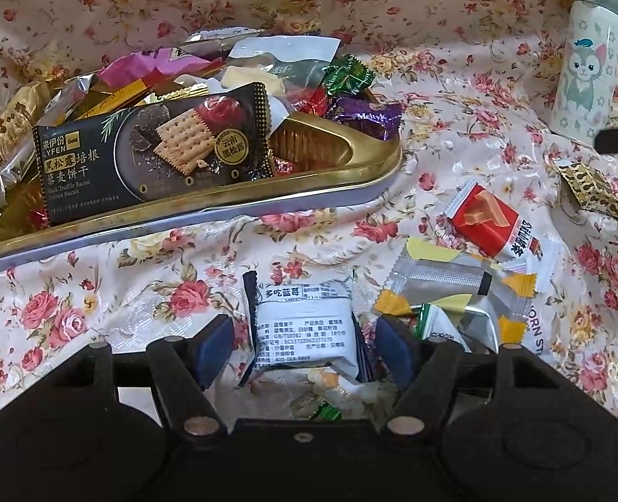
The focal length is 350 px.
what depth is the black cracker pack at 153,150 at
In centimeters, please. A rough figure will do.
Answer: 16
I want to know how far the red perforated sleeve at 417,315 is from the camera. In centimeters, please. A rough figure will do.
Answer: No red perforated sleeve in this image.
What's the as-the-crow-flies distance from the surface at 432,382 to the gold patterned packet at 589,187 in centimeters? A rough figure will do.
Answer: 24
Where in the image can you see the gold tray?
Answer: 348,173
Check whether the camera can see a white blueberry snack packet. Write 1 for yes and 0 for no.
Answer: 1
